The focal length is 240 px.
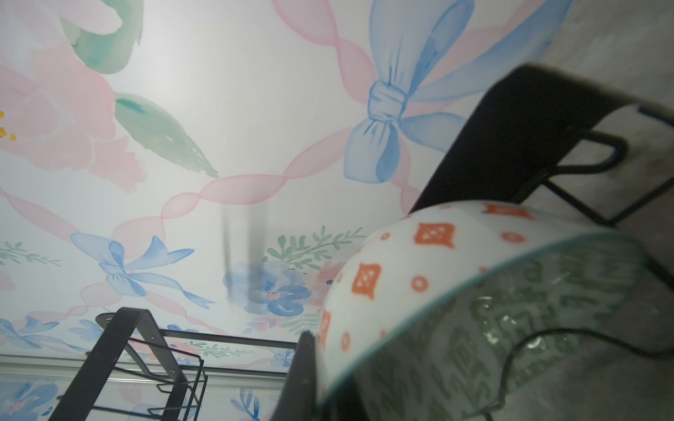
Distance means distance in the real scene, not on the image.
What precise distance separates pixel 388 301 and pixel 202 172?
0.221 metres

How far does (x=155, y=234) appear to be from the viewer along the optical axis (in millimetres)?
289

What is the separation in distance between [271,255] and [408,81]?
0.236 metres

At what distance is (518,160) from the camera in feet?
0.329

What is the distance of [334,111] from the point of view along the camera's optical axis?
18.8 cm

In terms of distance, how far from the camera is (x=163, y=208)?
0.261 m

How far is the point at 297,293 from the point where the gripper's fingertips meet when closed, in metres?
0.284

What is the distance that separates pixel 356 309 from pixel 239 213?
0.221m

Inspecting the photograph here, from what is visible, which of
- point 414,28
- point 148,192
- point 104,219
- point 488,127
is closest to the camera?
point 488,127

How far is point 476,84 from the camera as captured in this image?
0.561 feet

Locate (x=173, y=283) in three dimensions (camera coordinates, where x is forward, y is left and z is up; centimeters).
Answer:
(36.1, 22.2, -10.4)

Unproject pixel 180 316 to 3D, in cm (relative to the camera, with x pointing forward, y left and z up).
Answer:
(43.0, 25.1, -17.9)

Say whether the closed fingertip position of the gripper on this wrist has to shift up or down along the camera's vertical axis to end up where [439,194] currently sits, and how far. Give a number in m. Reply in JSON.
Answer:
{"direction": "up", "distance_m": 0.058}

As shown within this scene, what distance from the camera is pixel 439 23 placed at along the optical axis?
150 mm

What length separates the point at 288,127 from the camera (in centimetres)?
19.7

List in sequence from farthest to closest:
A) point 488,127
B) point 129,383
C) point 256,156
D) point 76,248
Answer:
1. point 129,383
2. point 76,248
3. point 256,156
4. point 488,127

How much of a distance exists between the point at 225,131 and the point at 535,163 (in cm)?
20.4

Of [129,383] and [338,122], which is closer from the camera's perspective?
[338,122]

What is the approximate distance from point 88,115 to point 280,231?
193 millimetres

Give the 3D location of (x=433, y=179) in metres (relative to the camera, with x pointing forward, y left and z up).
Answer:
(0.110, -0.053, 0.014)

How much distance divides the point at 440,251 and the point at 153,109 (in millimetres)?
228

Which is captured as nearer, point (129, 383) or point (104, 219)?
point (104, 219)

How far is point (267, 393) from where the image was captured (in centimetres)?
61.7

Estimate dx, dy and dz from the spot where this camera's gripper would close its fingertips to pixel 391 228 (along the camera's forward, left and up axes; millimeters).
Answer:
(-15, -26, 45)

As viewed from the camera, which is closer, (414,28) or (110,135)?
(414,28)

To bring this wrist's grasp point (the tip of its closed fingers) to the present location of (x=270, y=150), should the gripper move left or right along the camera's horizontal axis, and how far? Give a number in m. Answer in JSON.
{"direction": "left", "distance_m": 0.043}

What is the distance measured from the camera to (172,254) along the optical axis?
315mm
